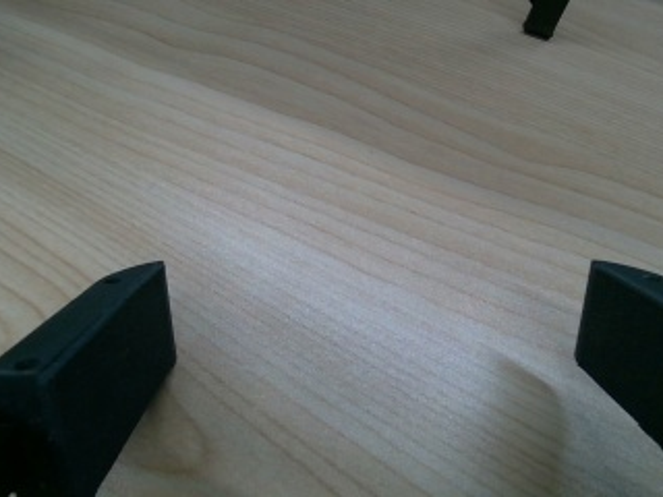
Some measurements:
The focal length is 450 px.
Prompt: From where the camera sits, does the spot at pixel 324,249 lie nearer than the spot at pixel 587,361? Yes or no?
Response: No.

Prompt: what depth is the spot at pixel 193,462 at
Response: 10.6cm or so.

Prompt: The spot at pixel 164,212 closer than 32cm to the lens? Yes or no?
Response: Yes.

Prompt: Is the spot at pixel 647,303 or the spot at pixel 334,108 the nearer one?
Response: I'd say the spot at pixel 647,303.

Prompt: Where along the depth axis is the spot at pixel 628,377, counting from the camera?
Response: That's 8.4cm.

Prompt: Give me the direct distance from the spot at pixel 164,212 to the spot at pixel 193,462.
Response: 8.0cm or so.

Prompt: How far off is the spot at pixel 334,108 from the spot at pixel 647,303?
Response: 14.5cm

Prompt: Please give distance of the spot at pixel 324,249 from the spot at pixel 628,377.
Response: About 9.0cm, straight-line.

